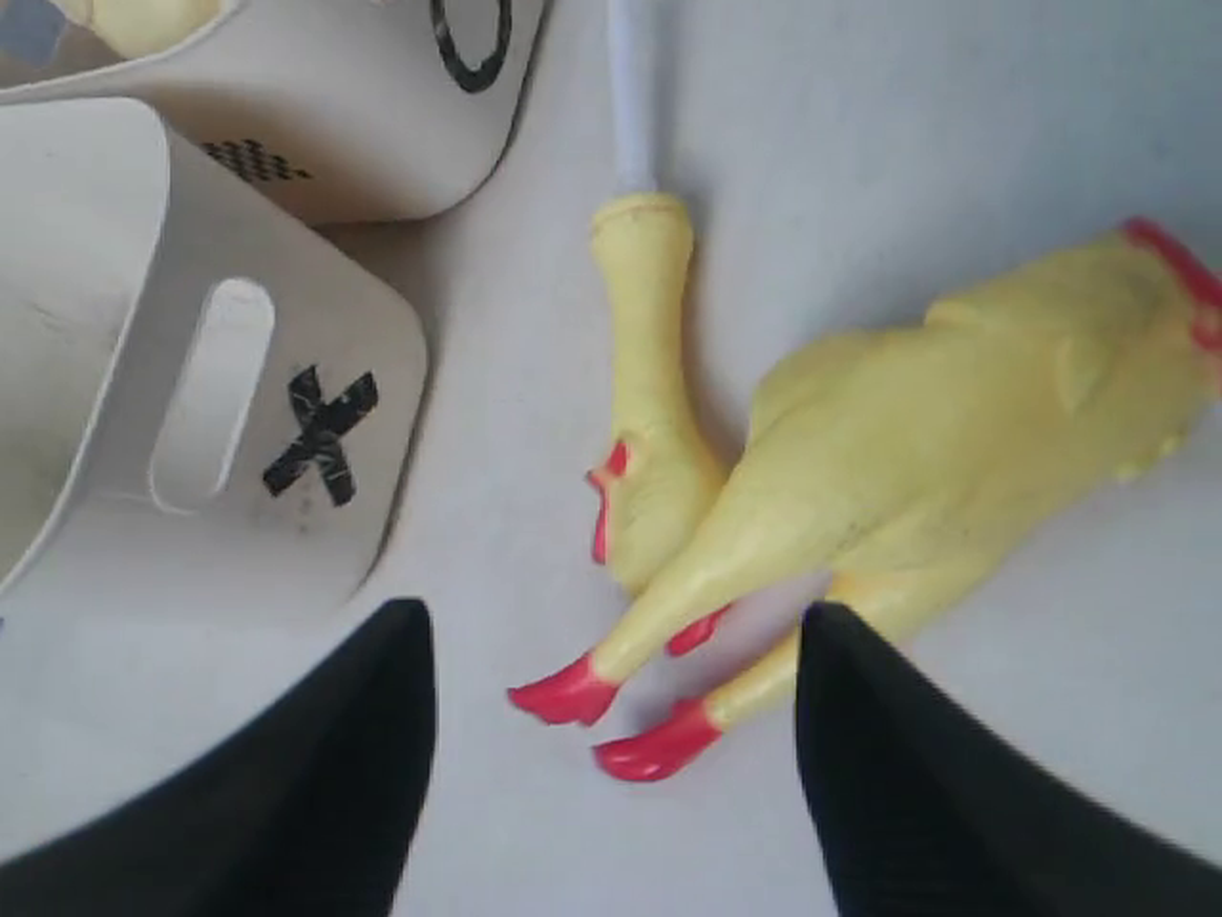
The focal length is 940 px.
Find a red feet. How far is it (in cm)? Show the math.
Location: (659, 753)
Opposite edges: (609, 775), (708, 720)
Apparent size = sqrt((708 - 609)^2 + (775 - 720)^2) = 113 px
True size ≈ 3.7 cm
Distance from the camera = focal length * true size / apparent size = 940 * 3.7 / 113 = 30.8 cm
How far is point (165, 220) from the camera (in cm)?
29.2
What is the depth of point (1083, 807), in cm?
7.5
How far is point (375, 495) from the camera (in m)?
0.385
